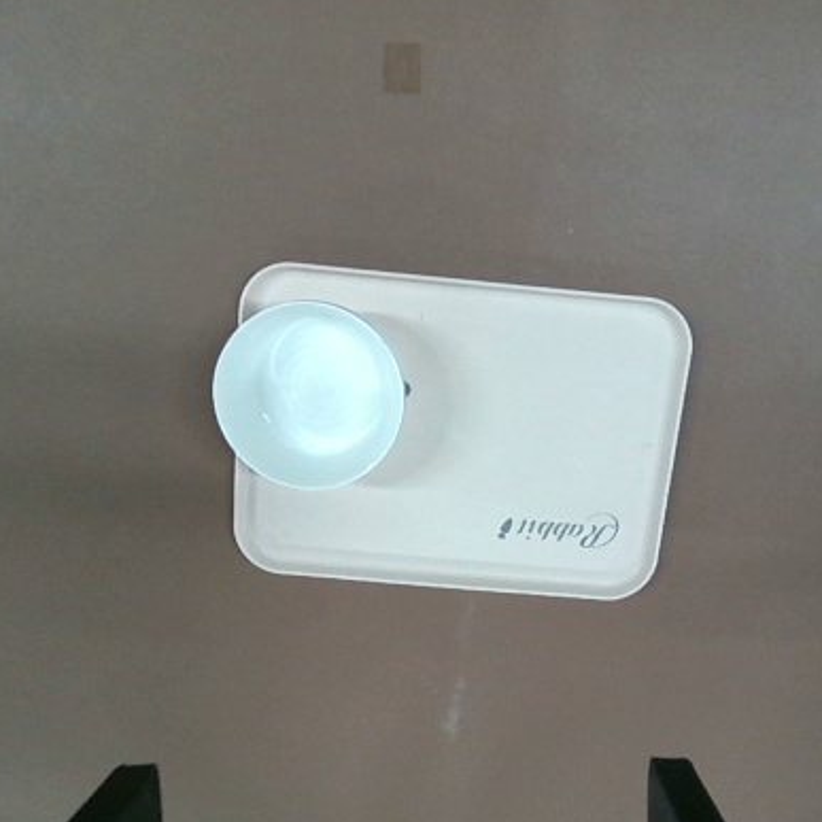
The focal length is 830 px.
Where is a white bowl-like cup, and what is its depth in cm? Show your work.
Position in the image: (306, 372)
Edges: (213, 395), (402, 395)
Size in the image = 402 - 213 = 189 px
True size: about 11.8 cm
Distance from the camera = focal length * true size / size in the image = 830 * 11.8 / 189 = 51.8 cm
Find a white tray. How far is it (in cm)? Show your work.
Position in the image: (523, 478)
Edges: (441, 584), (470, 281)
Size in the image = sqrt((470 - 441)^2 + (584 - 281)^2) = 304 px
True size: about 21.9 cm
Distance from the camera = focal length * true size / size in the image = 830 * 21.9 / 304 = 59.8 cm
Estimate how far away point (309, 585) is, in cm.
60.9
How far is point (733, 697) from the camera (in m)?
0.64
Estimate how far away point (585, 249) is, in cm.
55.1
